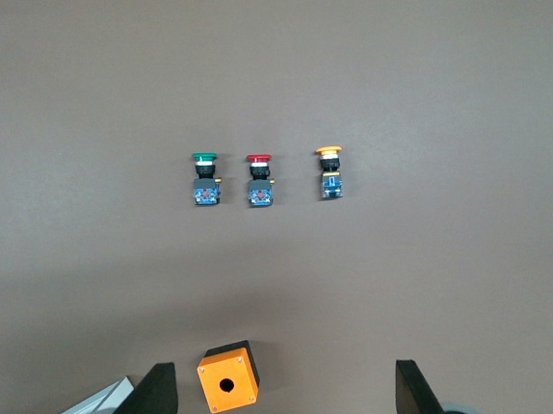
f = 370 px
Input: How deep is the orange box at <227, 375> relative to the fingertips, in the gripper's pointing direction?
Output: I'd say 14.8 in.
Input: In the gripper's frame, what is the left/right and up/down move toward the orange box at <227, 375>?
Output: It's 4.3 in to the left and 7.9 in down.
